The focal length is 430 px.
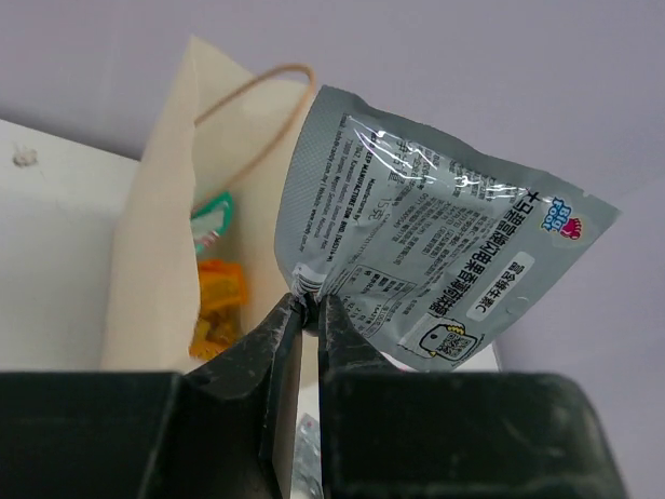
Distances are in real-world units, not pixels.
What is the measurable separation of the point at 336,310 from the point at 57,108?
1.914ft

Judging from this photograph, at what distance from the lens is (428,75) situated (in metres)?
0.534

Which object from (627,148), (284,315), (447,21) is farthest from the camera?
(627,148)

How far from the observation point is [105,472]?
0.095ft

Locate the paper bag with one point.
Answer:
(152,253)

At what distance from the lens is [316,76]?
0.524m

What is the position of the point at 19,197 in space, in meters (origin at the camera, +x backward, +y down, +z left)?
(-0.507, -0.064, 0.380)

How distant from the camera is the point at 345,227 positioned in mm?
127

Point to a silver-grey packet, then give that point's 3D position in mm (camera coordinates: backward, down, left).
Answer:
[443, 264], at (-138, 5, -36)

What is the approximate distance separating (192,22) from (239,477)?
0.508 meters

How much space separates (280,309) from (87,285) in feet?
1.543

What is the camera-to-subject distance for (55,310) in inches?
18.54

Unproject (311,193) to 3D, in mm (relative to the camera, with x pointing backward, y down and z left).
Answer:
(-124, -16, 6)

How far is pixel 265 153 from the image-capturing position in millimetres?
451

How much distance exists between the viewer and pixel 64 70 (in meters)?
0.496

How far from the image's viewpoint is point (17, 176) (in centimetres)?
51.6

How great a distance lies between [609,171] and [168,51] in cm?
69.9

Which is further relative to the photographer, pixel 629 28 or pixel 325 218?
pixel 629 28

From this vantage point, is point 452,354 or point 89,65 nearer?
point 452,354
